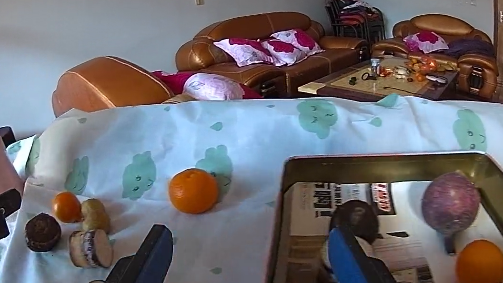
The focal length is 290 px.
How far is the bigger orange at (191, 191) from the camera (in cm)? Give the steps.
Real span ≈ 4.7 cm
Edge pixels: (168, 191), (217, 191)
Span in pixels = 217 - 168 = 49 px
Distance from the camera = focal length * real span / span in pixels = 290 * 4.7 / 49 = 27.8 cm
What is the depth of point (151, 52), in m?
2.435
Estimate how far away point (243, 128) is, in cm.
31.7
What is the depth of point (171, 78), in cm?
145.7
